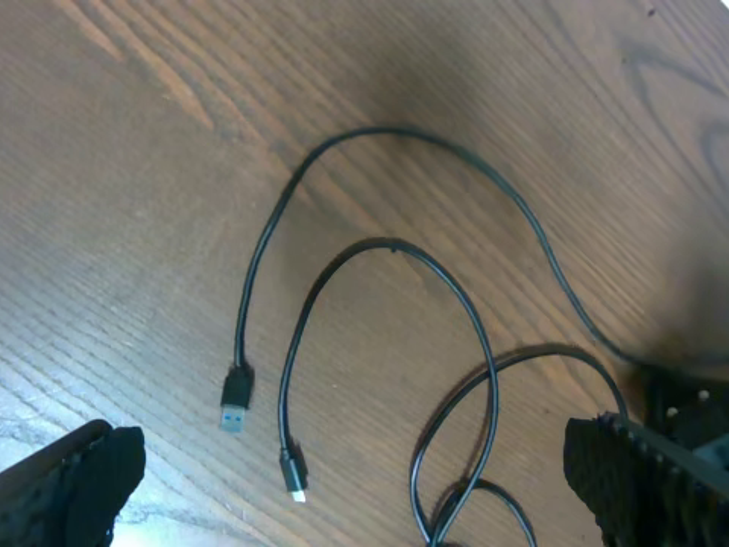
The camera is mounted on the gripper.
Question: Point 418,404 — depth?
Answer: 13 inches

Question: I'd like the distance from the camera to point 626,479.
Answer: 3 inches

Question: i need the depth for point 555,215
Answer: 14 inches

Question: Between point 644,318 and point 283,467, which is further from where the shot was taken?
Answer: point 644,318

Question: At what distance from the camera does point 243,328 appear?
Answer: 11 inches

Question: camera to point 84,123 distance pls
Answer: 10 inches

Question: Please compute the straight-line distance between point 84,123 and point 555,215.
Answer: 12 inches

